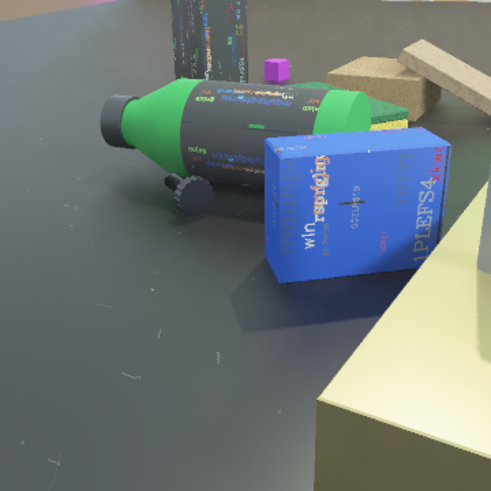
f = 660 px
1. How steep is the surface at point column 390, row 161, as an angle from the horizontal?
90°
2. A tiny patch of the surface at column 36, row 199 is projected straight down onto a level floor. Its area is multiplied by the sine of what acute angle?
90°
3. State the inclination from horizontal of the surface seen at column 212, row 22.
90°
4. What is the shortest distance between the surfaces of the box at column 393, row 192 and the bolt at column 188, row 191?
5.7 cm
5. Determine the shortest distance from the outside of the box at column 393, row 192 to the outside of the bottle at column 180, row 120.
3.6 cm
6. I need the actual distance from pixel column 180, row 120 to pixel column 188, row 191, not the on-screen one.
4.5 cm
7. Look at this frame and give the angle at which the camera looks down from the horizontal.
25°
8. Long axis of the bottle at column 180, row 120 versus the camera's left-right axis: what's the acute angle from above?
25°
